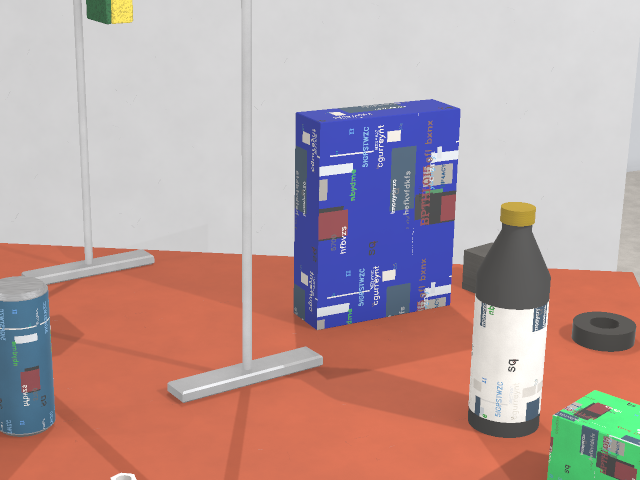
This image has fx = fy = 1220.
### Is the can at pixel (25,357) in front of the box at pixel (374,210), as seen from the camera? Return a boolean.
True

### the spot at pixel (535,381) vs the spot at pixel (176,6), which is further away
The spot at pixel (176,6).

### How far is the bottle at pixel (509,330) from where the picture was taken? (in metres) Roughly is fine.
1.1 meters.

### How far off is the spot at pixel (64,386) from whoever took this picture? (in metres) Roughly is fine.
1.2 meters.

